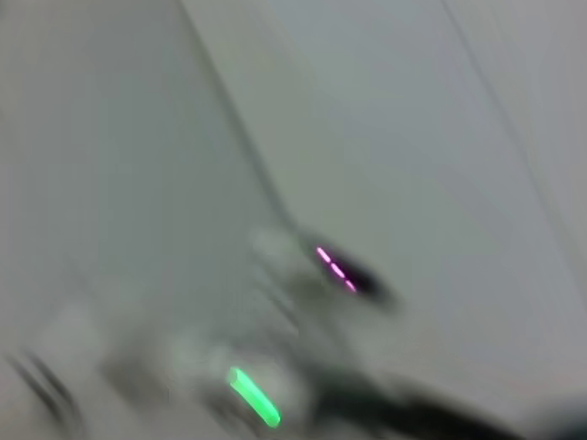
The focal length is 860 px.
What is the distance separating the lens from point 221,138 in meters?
1.121

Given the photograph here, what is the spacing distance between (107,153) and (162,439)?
37.7 centimetres

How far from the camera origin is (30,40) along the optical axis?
1121 mm

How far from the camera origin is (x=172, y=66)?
3.686 ft

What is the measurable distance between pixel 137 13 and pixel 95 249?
1.027ft

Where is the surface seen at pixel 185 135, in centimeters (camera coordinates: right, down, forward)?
(-14.1, -11.0, 112.1)

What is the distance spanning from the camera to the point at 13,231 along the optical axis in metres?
1.101

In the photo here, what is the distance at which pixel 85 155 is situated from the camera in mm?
1115

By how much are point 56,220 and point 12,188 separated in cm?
6.9

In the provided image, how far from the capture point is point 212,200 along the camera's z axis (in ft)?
3.669

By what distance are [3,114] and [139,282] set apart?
281 millimetres

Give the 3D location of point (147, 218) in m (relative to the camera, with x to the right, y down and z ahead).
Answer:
(-0.191, -0.002, 1.116)

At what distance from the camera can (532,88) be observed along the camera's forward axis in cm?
62.9

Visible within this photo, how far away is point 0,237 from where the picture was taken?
1.099 meters

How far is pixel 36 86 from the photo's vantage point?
1117 millimetres

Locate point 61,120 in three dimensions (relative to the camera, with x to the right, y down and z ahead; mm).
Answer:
(-302, -130, 1116)
